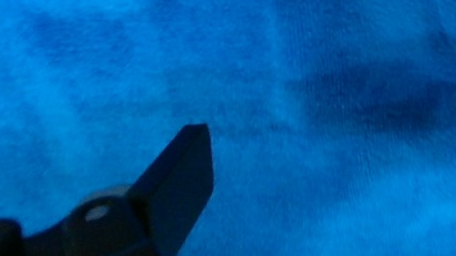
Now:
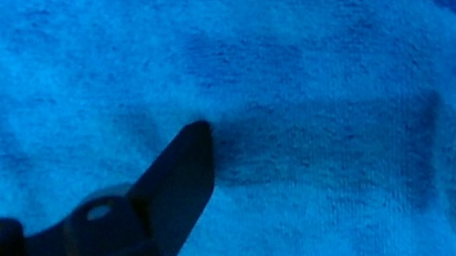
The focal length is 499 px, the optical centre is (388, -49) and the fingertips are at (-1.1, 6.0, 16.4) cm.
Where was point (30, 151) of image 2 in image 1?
out of view
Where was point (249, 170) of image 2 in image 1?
[102, 125]
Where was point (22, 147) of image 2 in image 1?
out of view
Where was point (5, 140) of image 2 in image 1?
out of view
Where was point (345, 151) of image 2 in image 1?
[172, 102]
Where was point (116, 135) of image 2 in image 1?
out of view
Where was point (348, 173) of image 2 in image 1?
[179, 119]
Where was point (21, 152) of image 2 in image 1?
out of view
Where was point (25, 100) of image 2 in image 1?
out of view
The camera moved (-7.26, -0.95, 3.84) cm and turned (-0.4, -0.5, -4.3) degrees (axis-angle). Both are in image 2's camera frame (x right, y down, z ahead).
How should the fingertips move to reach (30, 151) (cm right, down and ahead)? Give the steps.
Match in image 1: out of view, so can't triangulate
Estimated depth ≈ 15.0 cm
Right of the camera ≈ -10.9 cm
Down from the camera ≈ 6.1 cm
From the fingertips = (right, down, depth) - fingertips = (-10.9, 6.1, 15.0) - (-1.1, 6.0, 16.4) = (-9.8, 0.1, -1.4) cm
If I closed now, would that point be between the fingertips? no
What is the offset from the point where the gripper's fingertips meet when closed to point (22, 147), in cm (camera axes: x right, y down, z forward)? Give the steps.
Match in image 1: out of view, so can't triangulate
Estimated depth ≈ 15.0 cm
Right of the camera ≈ -11.2 cm
Down from the camera ≈ 5.9 cm
From the fingertips = (right, down, depth) - fingertips = (-11.2, 5.9, 15.0) - (-1.1, 6.0, 16.4) = (-10.1, -0.1, -1.4) cm
If I closed now, would that point be between the fingertips? no
